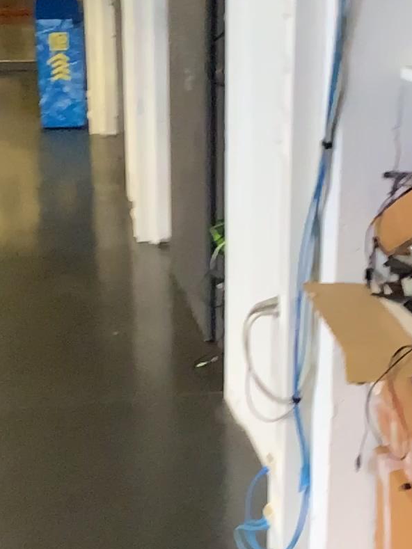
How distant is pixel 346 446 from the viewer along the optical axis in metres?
2.61

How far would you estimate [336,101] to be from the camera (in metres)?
2.41

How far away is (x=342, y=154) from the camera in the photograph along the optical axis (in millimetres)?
2426

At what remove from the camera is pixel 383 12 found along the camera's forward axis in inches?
91.3

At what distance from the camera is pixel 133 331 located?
4495 millimetres

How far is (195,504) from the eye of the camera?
10.2 feet

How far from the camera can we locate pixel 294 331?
2584 millimetres
